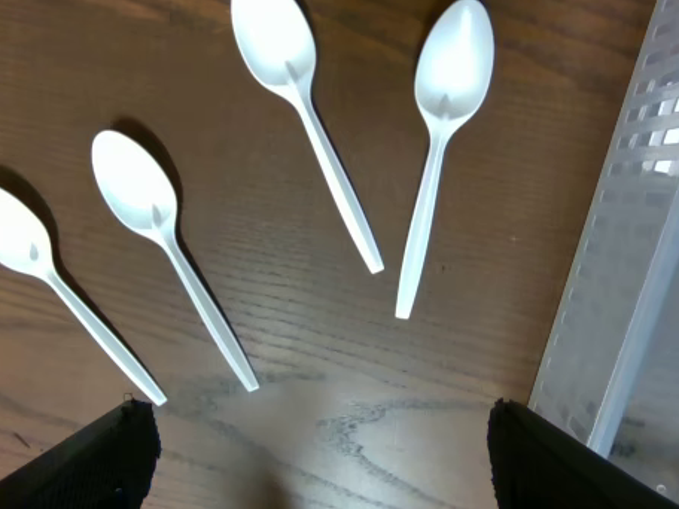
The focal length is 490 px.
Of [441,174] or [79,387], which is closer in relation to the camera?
[441,174]

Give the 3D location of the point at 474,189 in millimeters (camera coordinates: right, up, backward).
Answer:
(73, 35, -268)

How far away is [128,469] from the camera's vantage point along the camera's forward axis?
0.09 m

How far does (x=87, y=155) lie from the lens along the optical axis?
0.874 feet

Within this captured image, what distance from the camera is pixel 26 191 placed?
0.27 meters

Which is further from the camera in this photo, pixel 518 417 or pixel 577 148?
pixel 577 148

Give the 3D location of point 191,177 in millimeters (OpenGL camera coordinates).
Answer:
(-83, 43, -268)

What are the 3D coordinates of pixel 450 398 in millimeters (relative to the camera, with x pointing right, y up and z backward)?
(65, -85, -289)

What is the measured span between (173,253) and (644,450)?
11.79 inches

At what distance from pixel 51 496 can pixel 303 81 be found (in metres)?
0.23

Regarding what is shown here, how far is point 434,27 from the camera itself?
0.789 ft

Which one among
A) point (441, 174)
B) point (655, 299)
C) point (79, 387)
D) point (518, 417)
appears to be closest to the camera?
point (518, 417)

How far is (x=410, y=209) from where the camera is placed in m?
0.27

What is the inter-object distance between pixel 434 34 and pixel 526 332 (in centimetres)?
17.0

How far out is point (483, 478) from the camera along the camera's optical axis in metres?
0.30

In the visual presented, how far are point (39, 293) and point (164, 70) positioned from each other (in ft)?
0.50

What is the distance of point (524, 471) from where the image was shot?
0.268 feet

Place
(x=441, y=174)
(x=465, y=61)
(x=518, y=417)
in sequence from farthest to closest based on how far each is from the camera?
1. (x=441, y=174)
2. (x=465, y=61)
3. (x=518, y=417)

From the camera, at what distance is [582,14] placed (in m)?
0.25

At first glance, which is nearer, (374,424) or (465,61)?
(465,61)

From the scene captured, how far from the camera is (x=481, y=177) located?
267mm

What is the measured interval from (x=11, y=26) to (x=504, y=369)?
1.108 ft

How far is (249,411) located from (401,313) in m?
0.11
